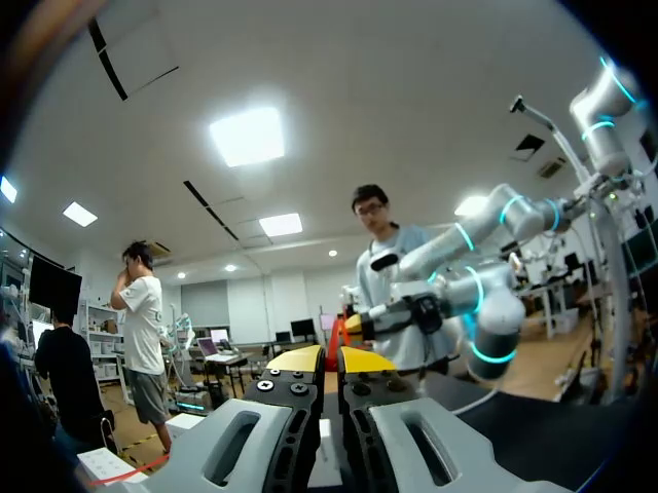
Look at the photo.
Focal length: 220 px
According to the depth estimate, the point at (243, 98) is 125 centimeters from the camera.
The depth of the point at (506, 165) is 244 centimeters.
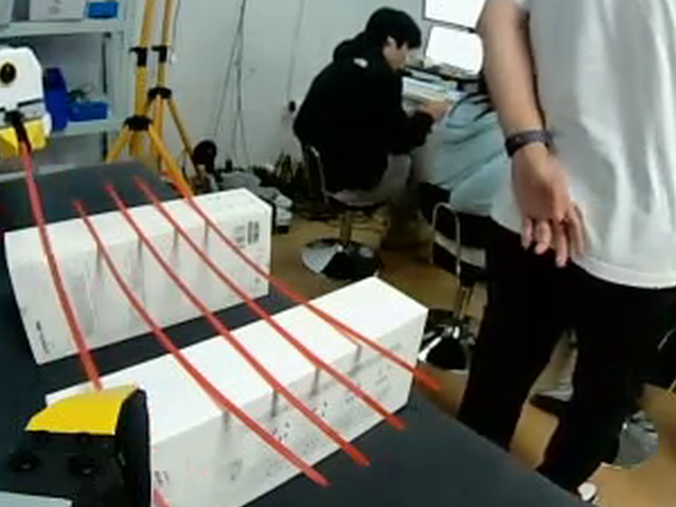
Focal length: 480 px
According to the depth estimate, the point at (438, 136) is 132 centimeters from the camera.
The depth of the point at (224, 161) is 290 centimeters.
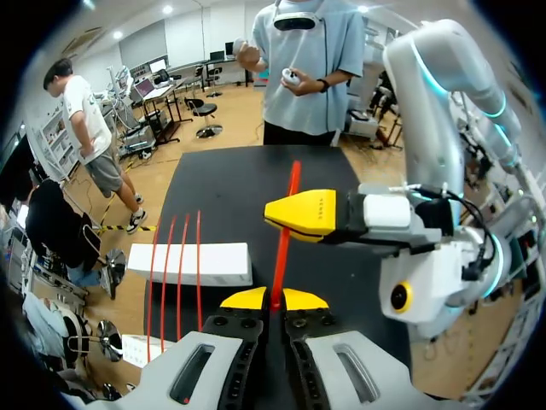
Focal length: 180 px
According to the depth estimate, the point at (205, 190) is 56 centimeters from the camera.
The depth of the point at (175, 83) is 167 centimeters.
